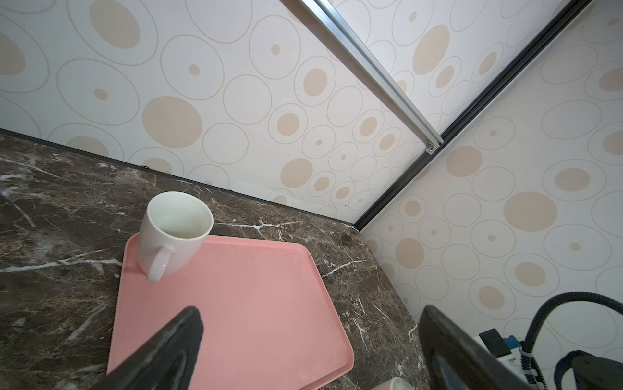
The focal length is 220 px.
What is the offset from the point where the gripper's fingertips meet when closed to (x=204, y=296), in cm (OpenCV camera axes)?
(-16.2, 9.6, 24.5)

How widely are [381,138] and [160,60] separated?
58.8 cm

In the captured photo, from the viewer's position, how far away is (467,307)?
0.656 metres

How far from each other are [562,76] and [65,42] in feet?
3.673

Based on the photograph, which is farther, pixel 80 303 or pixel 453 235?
pixel 453 235

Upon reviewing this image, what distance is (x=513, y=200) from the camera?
0.632 meters

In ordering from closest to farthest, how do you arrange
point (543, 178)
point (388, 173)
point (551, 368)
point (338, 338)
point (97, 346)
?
point (97, 346) → point (338, 338) → point (551, 368) → point (543, 178) → point (388, 173)

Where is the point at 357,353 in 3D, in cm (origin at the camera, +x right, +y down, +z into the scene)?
(10.1, 30.8, 45.4)

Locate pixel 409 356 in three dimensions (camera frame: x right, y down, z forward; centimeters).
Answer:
(25.3, 37.9, 54.9)

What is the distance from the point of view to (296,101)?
1.702 ft

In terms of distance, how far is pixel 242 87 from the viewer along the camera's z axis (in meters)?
0.454

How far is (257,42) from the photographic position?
41.3 centimetres

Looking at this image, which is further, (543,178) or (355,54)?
(543,178)

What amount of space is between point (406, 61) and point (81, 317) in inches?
28.87

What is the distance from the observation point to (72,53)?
13.03 inches

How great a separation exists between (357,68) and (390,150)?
32.3cm

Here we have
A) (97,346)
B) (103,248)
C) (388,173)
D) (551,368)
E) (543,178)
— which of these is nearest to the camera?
(97,346)

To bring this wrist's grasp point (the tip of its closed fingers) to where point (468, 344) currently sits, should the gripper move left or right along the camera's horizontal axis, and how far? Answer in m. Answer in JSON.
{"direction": "right", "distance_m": 0.052}

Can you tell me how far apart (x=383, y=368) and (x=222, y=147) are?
589mm

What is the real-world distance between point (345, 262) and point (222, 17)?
616 mm

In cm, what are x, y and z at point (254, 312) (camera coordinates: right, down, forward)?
(-9.3, 18.7, 37.2)

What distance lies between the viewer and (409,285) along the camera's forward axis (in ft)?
2.580

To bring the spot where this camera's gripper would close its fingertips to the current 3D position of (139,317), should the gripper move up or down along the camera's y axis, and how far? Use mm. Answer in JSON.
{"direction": "down", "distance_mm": 92}

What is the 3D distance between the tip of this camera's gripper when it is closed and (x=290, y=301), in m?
0.371

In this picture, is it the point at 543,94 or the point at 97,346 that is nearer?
the point at 97,346

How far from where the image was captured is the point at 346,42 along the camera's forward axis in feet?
1.422

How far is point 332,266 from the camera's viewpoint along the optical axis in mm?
610
